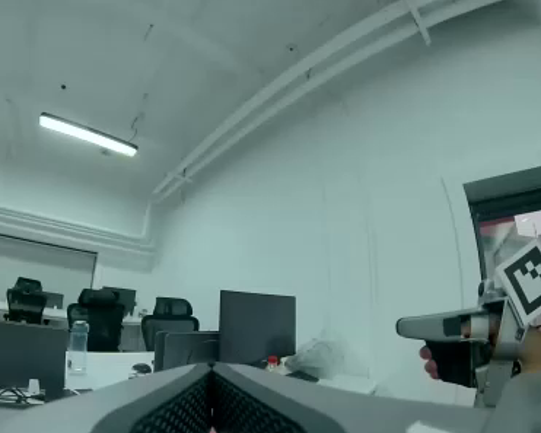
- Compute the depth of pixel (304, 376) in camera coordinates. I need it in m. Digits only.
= 1.027
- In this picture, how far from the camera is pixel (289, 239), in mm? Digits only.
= 1841
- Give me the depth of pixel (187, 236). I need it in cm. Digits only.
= 295.4
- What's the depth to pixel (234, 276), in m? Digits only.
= 2.109
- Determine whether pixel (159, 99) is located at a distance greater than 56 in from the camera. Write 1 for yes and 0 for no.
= 1
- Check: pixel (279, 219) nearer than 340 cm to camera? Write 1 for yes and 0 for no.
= 1
